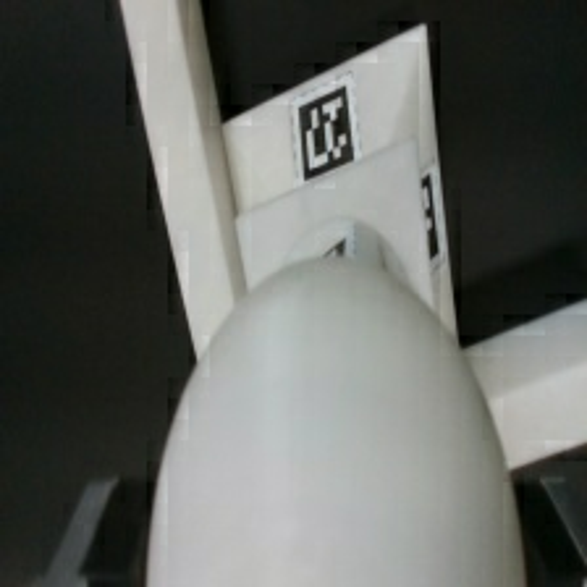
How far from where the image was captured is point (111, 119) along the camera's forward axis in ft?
0.613

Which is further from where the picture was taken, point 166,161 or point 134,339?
point 134,339

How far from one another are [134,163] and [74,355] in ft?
0.219

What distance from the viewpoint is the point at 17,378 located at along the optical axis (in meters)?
0.215

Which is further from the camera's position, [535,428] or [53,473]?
[53,473]

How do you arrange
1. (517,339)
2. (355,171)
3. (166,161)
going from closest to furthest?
(355,171) → (166,161) → (517,339)

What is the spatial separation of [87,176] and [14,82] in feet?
0.129

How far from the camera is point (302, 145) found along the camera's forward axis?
0.165m

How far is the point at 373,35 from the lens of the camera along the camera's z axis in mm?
171

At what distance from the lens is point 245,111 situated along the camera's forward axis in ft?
0.593

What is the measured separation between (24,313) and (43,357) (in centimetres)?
1.5

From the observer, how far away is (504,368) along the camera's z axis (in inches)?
6.75

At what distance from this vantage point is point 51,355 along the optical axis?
21.1cm

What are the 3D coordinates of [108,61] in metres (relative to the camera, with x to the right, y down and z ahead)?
(-0.083, -0.056, 0.182)

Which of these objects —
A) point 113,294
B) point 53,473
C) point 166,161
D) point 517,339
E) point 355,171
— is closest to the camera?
point 355,171

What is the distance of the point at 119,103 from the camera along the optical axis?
185 mm

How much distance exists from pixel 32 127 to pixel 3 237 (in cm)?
3.6

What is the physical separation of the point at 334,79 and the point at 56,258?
14.1 cm

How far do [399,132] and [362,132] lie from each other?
14 millimetres

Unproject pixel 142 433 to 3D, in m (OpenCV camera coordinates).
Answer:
(-0.080, 0.042, 0.214)

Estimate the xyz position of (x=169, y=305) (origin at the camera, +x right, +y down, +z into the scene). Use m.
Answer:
(-0.062, 0.004, 0.200)

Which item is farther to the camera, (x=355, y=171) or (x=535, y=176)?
(x=535, y=176)

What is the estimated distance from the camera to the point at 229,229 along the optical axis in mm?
169
